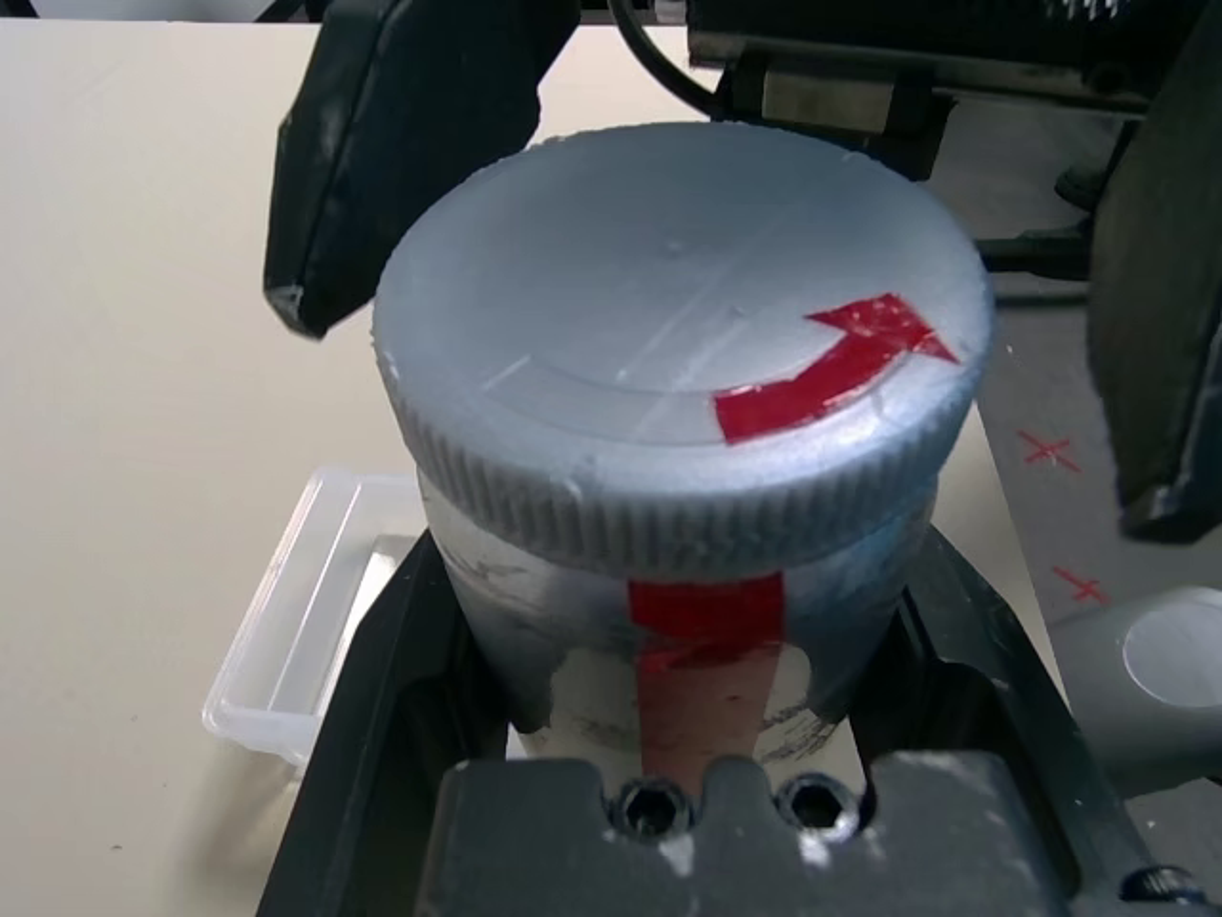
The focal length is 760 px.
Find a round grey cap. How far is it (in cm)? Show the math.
Location: (676, 344)
Edge pixels: (377, 351), (984, 351)
Size in pixels = 984 − 377 = 607 px
Actual size ≈ 5.2 cm
Depth = focal length × actual size / size in pixels = 760 × 5.2 / 607 = 6.5 cm
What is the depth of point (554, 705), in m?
0.083
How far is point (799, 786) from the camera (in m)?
0.061
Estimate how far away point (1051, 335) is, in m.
1.453
